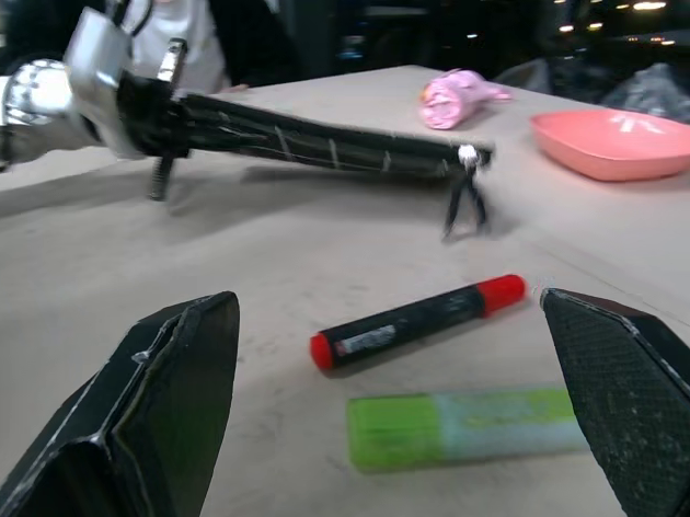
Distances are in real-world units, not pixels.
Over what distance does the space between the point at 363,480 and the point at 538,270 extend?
0.577 ft

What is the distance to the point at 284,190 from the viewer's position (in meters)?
0.36

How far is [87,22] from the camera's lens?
0.796 ft

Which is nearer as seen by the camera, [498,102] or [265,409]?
[265,409]

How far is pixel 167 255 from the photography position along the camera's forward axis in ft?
0.95

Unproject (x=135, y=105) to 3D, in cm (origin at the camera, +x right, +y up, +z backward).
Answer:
(-13.5, 9.8, -27.6)

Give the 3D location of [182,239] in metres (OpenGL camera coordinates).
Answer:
(-0.116, 0.014, -0.307)

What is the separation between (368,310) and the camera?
0.791ft

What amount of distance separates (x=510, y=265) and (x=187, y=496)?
24.6 cm

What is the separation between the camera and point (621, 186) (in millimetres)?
372

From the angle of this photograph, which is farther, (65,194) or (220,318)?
(65,194)

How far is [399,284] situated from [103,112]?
0.682 ft

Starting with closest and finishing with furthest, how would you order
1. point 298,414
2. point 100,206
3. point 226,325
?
point 226,325 → point 298,414 → point 100,206

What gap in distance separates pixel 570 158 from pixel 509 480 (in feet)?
1.08

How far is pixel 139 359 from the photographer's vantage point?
0.215ft

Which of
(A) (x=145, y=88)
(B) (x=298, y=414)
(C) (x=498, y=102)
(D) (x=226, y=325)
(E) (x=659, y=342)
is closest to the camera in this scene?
(E) (x=659, y=342)

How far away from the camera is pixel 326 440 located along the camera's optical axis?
0.17m

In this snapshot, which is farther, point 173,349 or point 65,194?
point 65,194

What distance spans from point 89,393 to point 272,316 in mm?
179

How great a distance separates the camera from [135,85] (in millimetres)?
273

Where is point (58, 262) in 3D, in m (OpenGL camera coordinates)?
(-0.192, -0.003, -0.287)

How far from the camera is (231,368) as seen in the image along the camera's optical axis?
0.09 meters

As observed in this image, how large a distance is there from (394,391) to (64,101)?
0.923ft
